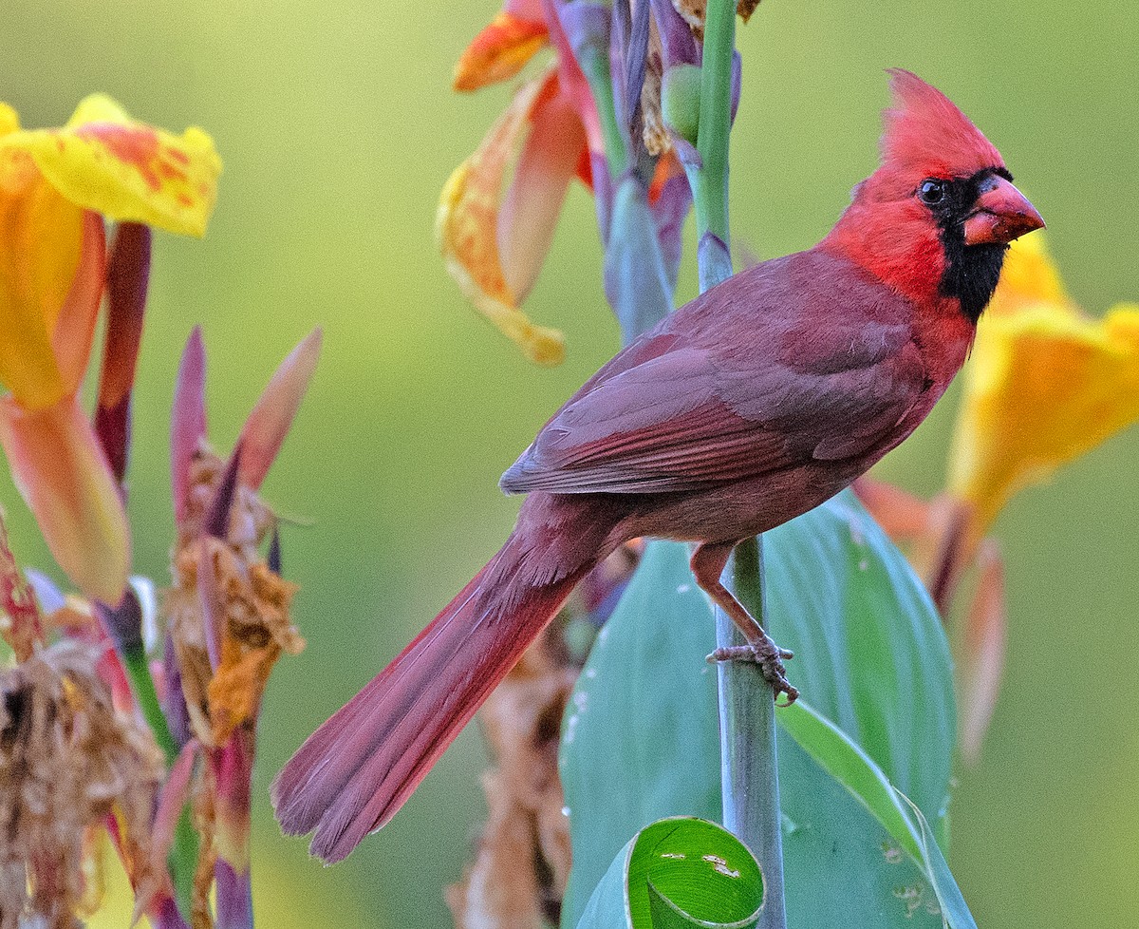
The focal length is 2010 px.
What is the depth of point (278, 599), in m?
0.457
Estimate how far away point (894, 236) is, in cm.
42.4
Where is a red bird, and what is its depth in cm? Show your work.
Location: (700, 441)
Opposite edges: (284, 823), (1001, 167)
Apparent span = √((1001 − 284)² + (823 − 167)²) = 972 px
True span ≈ 19.7 cm
Depth = focal length × true span / apparent span = 2010 × 19.7 / 972 = 40.7 cm
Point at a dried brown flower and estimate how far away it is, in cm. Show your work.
Location: (230, 606)
Opposite edges: (212, 451), (223, 743)
Apparent span = √((223 − 212)² + (743 − 451)²) = 292 px
True span ≈ 6.6 cm
Depth = focal length × true span / apparent span = 2010 × 6.6 / 292 = 45.4 cm
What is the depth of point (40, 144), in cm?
43.3
